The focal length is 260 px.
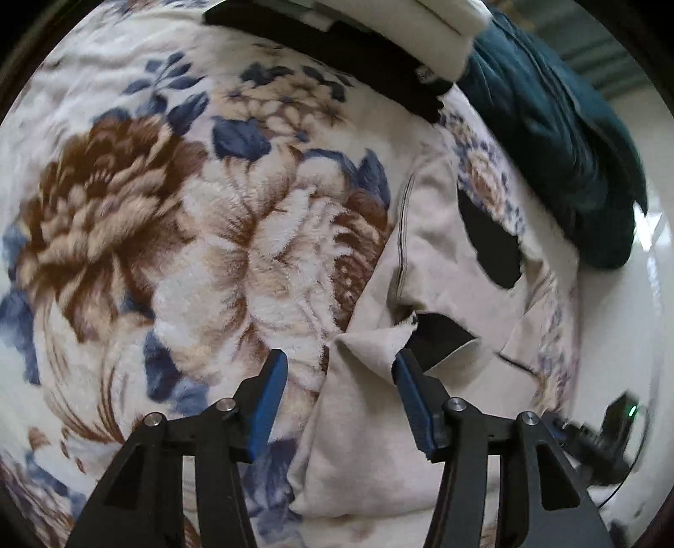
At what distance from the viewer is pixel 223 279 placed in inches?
5.68

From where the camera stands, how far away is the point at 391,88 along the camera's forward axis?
24.1 cm

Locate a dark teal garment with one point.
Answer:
[560, 126]

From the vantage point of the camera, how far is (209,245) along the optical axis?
142mm

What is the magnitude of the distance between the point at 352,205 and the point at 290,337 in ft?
0.371

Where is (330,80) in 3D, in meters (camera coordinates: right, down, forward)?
(-0.006, -0.211, 0.207)

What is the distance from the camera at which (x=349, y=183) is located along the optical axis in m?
0.201

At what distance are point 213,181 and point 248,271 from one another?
65 millimetres

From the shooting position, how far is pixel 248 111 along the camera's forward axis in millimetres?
161

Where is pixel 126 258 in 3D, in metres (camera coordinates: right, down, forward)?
(-0.121, -0.015, 0.112)

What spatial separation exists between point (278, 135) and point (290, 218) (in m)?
0.071

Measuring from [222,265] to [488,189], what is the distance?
1.180 ft

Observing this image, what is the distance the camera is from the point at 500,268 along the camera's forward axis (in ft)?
0.955

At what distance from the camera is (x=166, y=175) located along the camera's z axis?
0.127 meters

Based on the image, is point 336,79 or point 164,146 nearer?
point 164,146

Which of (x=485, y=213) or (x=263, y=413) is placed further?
(x=485, y=213)

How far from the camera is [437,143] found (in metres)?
0.268

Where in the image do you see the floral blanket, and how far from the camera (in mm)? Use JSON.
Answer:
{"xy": [168, 235], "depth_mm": 128}

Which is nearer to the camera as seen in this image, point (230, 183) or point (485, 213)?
point (230, 183)
